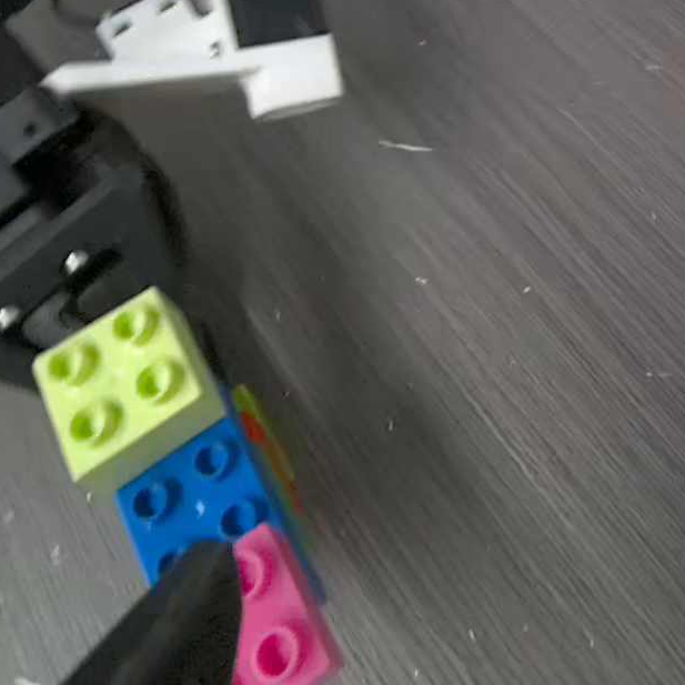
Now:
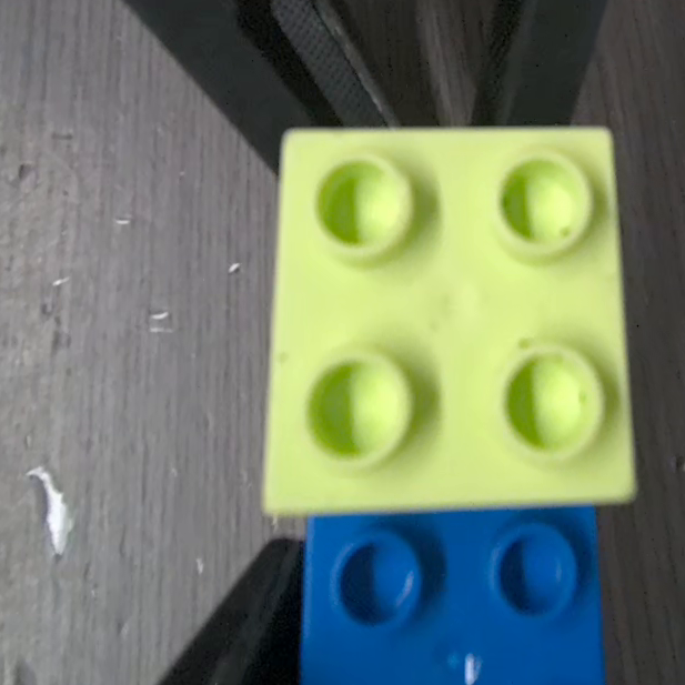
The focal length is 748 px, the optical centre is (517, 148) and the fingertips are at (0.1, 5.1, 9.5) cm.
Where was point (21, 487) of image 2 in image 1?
out of view
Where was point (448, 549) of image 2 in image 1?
[176, 475]
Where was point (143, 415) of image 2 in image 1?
[70, 609]
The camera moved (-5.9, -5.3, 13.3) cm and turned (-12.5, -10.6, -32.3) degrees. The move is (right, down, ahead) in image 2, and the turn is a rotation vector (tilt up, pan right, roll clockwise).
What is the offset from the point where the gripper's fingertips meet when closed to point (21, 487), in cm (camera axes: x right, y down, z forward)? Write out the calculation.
Match in image 1: out of view, so can't triangulate
Depth ≈ 14.6 cm
Right of the camera ≈ -9.7 cm
Down from the camera ≈ 6.2 cm
Offset = (right, down, depth) - fingertips = (-9.7, 6.2, 14.6) - (0.1, 5.1, 9.5) = (-9.8, 1.1, 5.1) cm
Between the fingers? no
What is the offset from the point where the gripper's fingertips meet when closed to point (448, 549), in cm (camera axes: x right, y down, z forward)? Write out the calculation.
Match in image 1: (176, 475)
Lens distortion: small
Without the rotation = (176, 475) rotated by (12.5, 10.6, 32.3) degrees = (272, 120)
Parallax in y = 120 - 549 = -429 px
Pixels from centre = 120 - 148 = -28 px
Depth = (focal length · move down - pixels from centre · move ahead) / parallax = (748 · (-5.3) - (-28) · 13.3) / (-429) = (-3964.4 - (-372.4)) / (-429) = -3592 / (-429) = 8.4 cm
Right of the camera ≈ -0.8 cm
Down from the camera ≈ 4.2 cm
Offset = (right, down, depth) - fingertips = (-0.8, 4.2, 8.4) - (0.1, 5.1, 9.5) = (-0.9, -0.9, -1.1) cm
Between the fingers? maybe
